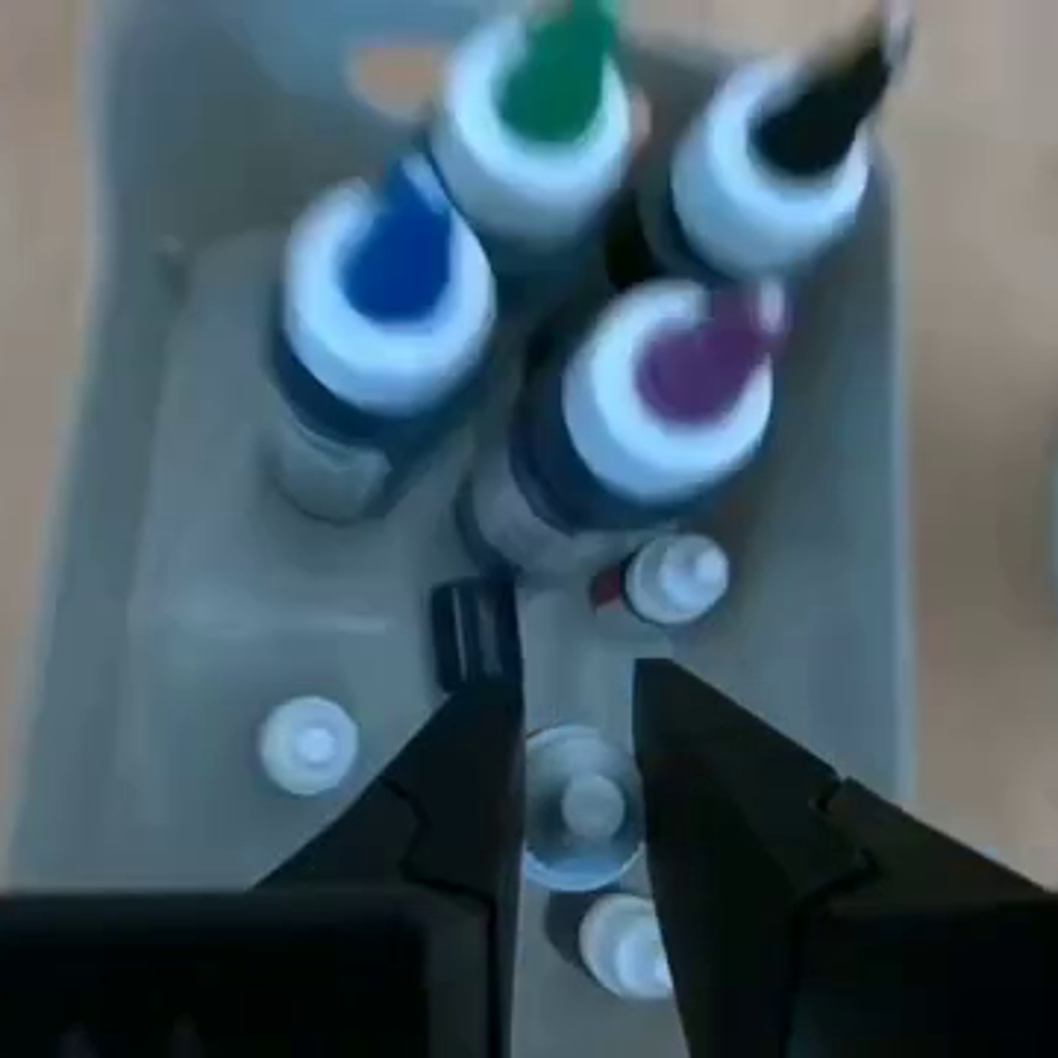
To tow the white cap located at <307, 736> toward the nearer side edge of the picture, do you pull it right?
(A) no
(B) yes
A

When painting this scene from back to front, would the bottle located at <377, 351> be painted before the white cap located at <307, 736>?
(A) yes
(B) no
B

